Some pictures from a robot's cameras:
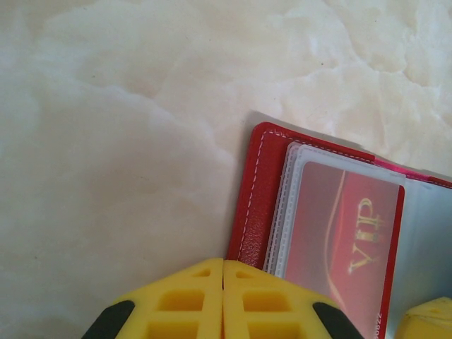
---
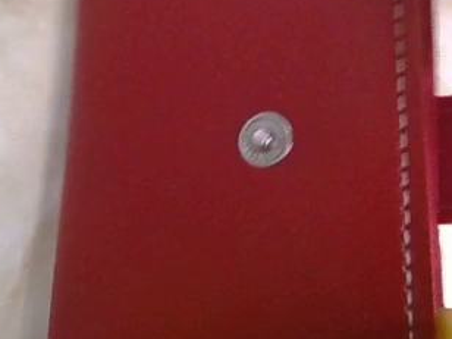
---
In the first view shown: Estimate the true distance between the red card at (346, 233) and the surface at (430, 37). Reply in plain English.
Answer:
About 113 millimetres.
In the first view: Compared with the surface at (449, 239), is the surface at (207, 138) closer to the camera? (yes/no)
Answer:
yes
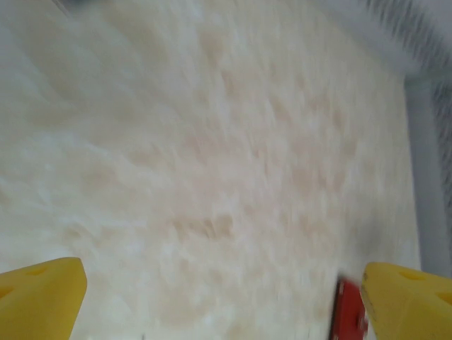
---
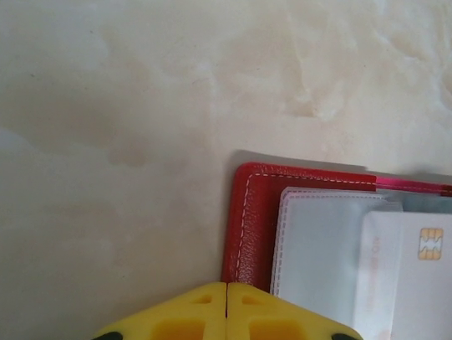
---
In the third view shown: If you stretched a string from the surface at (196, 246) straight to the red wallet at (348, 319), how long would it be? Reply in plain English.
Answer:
approx 287 millimetres
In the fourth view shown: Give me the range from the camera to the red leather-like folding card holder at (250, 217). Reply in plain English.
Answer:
Approximately 94 millimetres.
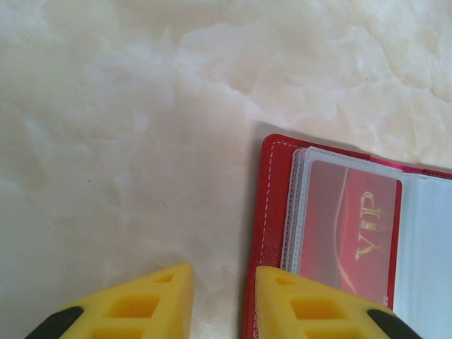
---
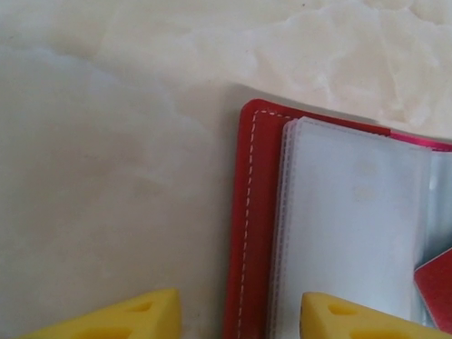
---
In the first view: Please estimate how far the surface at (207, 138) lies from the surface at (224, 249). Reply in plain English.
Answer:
39 millimetres or so.
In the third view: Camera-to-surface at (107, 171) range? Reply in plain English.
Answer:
The depth is 244 millimetres.
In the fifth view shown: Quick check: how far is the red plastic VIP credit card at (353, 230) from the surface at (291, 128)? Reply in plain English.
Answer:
I get 50 millimetres.
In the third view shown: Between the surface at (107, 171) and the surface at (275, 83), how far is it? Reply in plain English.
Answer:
About 275 millimetres apart.
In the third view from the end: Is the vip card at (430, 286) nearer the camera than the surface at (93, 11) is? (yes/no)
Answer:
no
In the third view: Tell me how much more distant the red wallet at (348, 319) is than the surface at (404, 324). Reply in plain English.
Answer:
Approximately 341 millimetres.
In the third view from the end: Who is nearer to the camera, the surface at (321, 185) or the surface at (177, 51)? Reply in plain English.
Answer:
the surface at (177, 51)
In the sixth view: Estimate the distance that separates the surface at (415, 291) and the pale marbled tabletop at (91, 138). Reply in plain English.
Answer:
It's about 120 millimetres.
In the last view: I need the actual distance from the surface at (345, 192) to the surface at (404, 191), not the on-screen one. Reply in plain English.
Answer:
They're about 27 millimetres apart.
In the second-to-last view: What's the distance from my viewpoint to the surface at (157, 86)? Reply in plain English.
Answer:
Looks like 105 millimetres.
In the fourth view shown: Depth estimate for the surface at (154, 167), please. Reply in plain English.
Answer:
About 83 millimetres.
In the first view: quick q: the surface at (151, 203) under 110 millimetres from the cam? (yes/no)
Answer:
yes
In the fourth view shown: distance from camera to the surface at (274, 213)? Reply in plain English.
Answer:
Approximately 97 millimetres.
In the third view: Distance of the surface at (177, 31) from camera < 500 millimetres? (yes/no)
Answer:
yes
